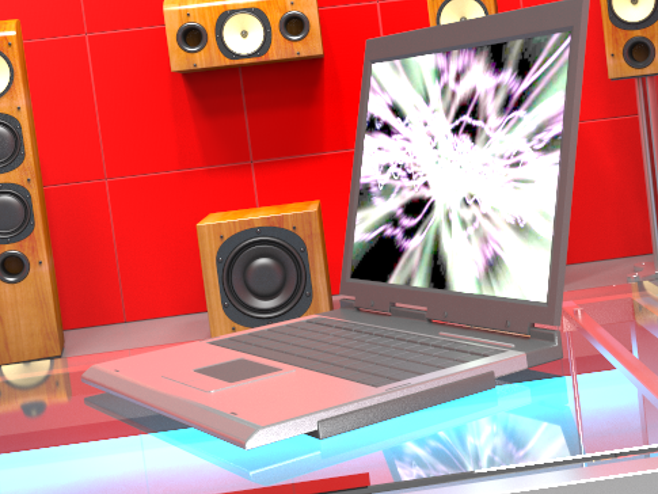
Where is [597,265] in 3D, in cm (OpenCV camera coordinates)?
(94, 7, 415)

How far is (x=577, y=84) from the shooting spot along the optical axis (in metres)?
0.93

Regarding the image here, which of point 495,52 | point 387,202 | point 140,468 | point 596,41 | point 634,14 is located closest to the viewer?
point 140,468

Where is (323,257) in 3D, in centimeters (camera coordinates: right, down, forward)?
(-1, 3, 364)

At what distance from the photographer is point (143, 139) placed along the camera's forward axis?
421 cm

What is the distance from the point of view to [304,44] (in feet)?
12.9

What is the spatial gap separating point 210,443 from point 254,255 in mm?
2785

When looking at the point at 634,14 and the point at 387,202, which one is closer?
the point at 387,202

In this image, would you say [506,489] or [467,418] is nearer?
[506,489]

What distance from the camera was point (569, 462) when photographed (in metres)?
0.71

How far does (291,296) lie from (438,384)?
2777 millimetres

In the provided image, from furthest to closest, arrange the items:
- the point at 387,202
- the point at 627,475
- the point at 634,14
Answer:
the point at 634,14 → the point at 387,202 → the point at 627,475

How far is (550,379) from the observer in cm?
90

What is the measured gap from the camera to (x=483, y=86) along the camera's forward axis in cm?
104

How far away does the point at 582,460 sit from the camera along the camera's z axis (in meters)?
0.71

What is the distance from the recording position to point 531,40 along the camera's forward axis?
99cm

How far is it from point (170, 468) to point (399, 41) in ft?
1.71

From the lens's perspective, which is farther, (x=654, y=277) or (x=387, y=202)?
(x=654, y=277)

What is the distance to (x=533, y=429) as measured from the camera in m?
0.78

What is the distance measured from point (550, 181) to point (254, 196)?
331cm

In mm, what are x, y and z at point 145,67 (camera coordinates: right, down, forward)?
(-624, -618, 4175)

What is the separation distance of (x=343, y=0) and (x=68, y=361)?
3.07m

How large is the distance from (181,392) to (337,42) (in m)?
3.32
